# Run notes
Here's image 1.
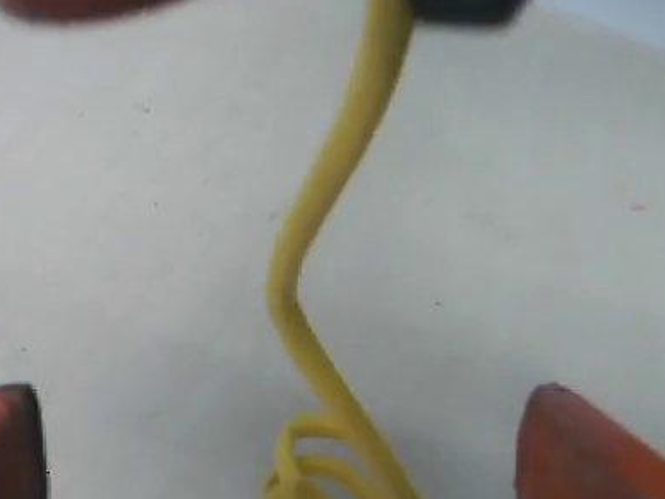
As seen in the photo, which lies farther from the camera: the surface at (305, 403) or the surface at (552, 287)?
the surface at (552, 287)
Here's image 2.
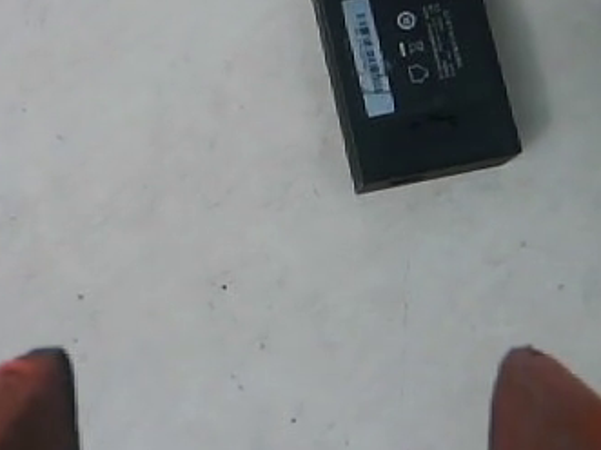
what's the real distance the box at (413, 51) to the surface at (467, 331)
94 mm
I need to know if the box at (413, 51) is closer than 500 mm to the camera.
yes
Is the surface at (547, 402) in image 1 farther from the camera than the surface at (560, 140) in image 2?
no
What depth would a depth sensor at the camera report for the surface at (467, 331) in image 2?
300 mm
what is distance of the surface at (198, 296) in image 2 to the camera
298 mm
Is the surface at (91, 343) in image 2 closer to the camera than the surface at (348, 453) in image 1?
yes
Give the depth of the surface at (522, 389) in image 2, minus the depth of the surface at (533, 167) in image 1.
-427 mm
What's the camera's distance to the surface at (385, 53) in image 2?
287 mm
